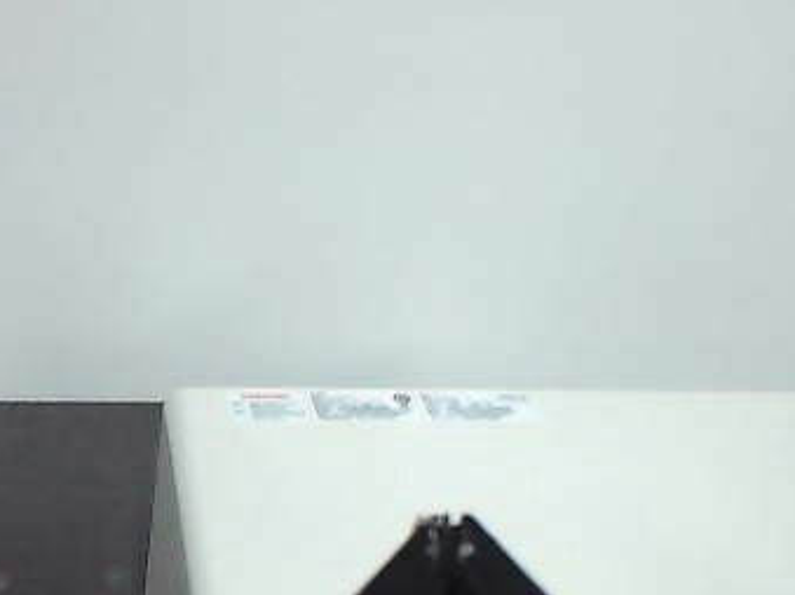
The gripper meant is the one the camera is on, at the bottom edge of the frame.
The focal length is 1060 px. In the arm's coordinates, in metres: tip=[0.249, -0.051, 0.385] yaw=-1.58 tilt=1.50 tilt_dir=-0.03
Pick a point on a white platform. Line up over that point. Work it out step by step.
White platform: pixel (742, 544)
Spot straight below the gripper: below the image
Gap right in the image ≈ 0.152 m
Gap up in the image ≈ 0.262 m
Image right, in the arm's axes = (cos(yaw), sin(yaw)) = (cos(-1.58), sin(-1.58)) = (-0.009, -1.000)
Image up, in the arm's axes = (-sin(yaw), cos(yaw)) = (1.000, -0.009)
Move = gap right × image right + gap up × image up = 0.152 × (-0.009, -1.000) + 0.262 × (1.000, -0.009) = (0.261, -0.154) m
Goal = tip + move = (0.249, -0.051) + (0.261, -0.154) = (0.510, -0.205) m
Length of the move = √(0.261² + (-0.154)²) = 0.303 m
Lined up already (within 0.02 m)? 0.303 ≥ 0.02, so no
